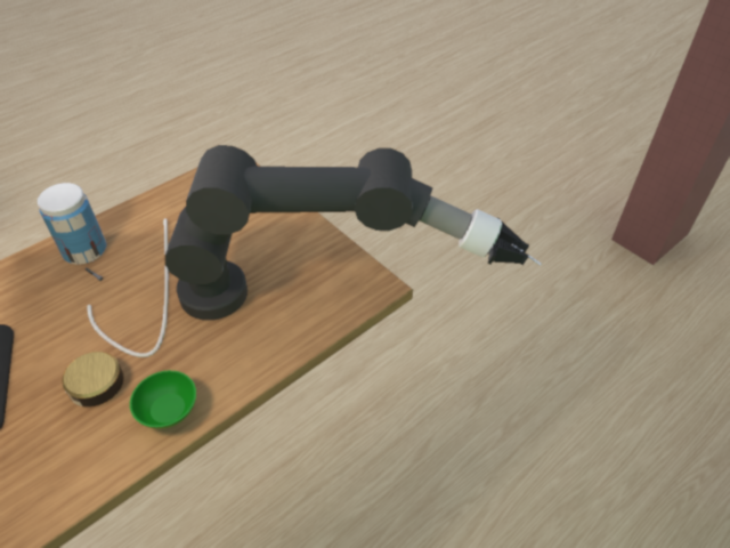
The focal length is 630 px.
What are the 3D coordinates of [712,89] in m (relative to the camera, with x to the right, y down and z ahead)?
(0.990, -0.525, 1.784)

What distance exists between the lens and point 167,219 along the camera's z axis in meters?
1.242

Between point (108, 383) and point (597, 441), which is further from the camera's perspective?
point (597, 441)

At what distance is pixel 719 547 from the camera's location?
159.0 centimetres

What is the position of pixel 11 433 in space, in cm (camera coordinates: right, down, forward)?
(-52.6, 23.7, 93.2)

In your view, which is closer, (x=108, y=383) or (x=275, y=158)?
(x=108, y=383)

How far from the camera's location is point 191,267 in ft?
3.246

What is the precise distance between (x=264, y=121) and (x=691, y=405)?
2055mm

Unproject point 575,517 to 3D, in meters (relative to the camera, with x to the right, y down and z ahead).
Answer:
(0.552, 0.638, 1.640)

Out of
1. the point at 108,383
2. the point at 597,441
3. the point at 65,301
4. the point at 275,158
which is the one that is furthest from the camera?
the point at 275,158

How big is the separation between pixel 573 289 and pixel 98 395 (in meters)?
1.673

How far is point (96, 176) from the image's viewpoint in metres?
2.587

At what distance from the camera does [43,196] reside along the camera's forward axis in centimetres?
108.8

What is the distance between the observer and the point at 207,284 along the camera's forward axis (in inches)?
41.00

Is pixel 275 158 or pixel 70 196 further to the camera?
pixel 275 158

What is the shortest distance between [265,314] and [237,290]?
0.063m

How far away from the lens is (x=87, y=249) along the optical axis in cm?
114.1

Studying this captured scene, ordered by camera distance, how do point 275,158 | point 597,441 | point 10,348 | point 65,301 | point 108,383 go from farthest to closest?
1. point 275,158
2. point 597,441
3. point 65,301
4. point 10,348
5. point 108,383

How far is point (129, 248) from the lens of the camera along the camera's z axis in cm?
119.4

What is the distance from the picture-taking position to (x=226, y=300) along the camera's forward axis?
106.1 centimetres

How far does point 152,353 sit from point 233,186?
0.333 meters

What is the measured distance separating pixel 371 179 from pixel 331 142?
1.853m

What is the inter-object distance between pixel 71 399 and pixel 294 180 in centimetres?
47.6
